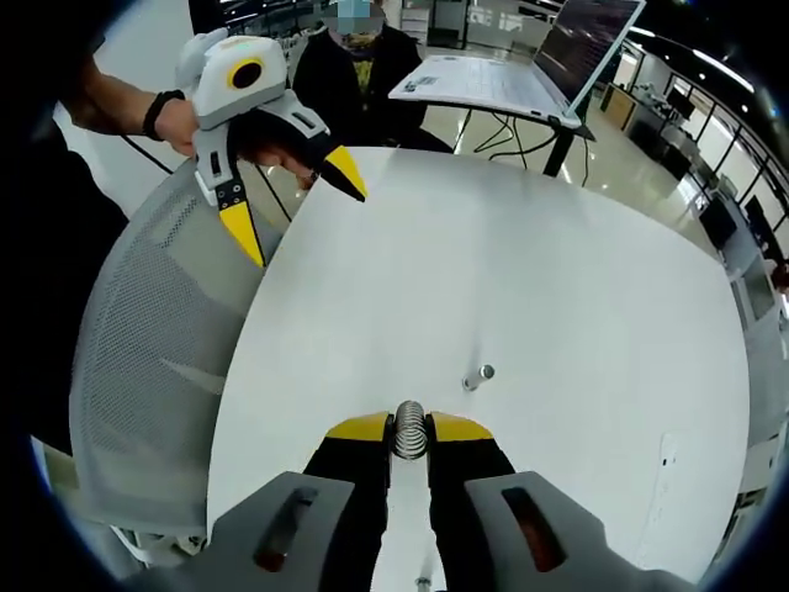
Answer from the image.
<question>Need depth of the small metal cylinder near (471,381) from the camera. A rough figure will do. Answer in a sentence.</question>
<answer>The small metal cylinder near (471,381) appears at a camera distance of 9 inches.</answer>
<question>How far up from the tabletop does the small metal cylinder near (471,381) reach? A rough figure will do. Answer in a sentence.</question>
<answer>The small metal cylinder near (471,381) rises 2 inches from the tabletop.</answer>
